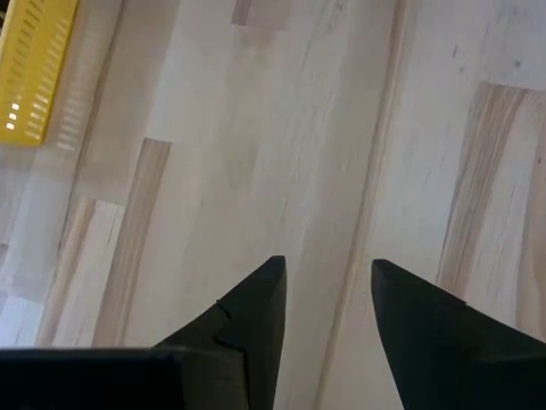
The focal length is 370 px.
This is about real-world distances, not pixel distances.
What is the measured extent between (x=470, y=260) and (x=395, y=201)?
0.058 metres

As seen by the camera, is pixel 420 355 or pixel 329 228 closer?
pixel 420 355

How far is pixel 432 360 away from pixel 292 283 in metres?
0.175

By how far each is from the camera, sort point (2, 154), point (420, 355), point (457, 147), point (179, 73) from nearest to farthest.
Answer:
point (420, 355) < point (457, 147) < point (179, 73) < point (2, 154)

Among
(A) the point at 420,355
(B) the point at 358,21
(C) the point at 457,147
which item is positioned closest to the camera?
(A) the point at 420,355

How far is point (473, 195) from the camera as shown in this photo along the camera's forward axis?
0.222 m

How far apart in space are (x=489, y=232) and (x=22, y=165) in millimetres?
338

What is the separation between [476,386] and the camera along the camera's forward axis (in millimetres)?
53

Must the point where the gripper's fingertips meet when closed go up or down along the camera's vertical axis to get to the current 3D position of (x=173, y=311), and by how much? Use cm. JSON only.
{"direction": "down", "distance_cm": 5.2}

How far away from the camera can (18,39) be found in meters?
0.253

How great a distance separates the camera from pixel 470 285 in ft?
0.711

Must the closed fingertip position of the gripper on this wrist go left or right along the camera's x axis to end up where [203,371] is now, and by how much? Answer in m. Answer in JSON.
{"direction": "left", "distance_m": 0.025}

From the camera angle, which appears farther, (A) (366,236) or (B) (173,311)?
(B) (173,311)

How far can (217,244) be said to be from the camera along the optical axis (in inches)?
9.96

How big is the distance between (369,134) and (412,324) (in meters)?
0.183

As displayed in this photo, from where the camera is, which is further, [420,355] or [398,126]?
[398,126]

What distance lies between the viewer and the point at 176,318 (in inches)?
9.95

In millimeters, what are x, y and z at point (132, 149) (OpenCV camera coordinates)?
(-102, -40, 276)

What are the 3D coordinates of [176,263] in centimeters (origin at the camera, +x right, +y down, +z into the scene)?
(-6.6, 4.0, 25.8)

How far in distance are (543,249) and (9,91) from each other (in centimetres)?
35.5

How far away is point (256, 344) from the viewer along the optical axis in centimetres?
6.7

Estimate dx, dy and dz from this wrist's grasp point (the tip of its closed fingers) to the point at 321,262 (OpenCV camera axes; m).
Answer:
(0.015, 0.017, 0.129)

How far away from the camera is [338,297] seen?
9.14 inches

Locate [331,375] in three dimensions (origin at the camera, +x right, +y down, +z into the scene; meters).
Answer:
(0.037, 0.107, 0.227)

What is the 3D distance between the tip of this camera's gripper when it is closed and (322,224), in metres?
0.132

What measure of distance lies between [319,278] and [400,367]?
15.5cm

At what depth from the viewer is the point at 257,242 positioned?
248 mm
